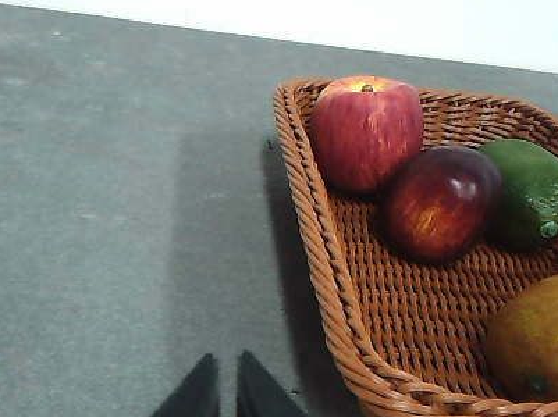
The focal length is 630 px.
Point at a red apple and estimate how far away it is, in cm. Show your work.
Pixel: (368, 132)
Opposite edges: (365, 77), (365, 192)
Apparent span = 192 − 77 = 115 px
Actual span ≈ 7.3 cm
Distance from the camera = focal length × actual span / apparent span = 630 × 7.3 / 115 = 40.0 cm
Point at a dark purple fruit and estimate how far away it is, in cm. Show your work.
Pixel: (440, 200)
Opposite edges: (395, 248), (486, 157)
Apparent span = √((486 − 395)² + (248 − 157)²) = 129 px
Actual span ≈ 6.8 cm
Distance from the camera = focal length × actual span / apparent span = 630 × 6.8 / 129 = 33.2 cm
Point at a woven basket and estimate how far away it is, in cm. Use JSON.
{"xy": [330, 289], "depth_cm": 24.1}
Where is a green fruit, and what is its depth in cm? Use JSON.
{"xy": [532, 193], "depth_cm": 34.9}
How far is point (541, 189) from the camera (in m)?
0.35
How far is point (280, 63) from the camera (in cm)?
66.1
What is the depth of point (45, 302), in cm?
30.9
